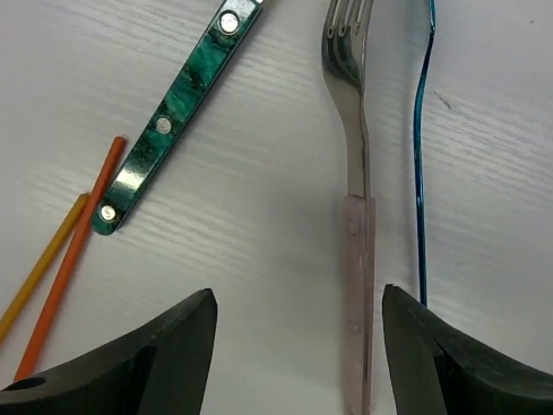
Suppose the robot is aiming for the silver fork located at [351, 6] but is positioned above the orange stick located at [77, 245] by mistake. To fix this, should it move left or right?
(a) left (b) right
-> (b) right
For 'the gripper does not have the orange stick located at [77, 245] on its ___ side' to be inaccurate in the camera view, which word goes in the blank, right or left?
(a) left (b) right
-> (a) left
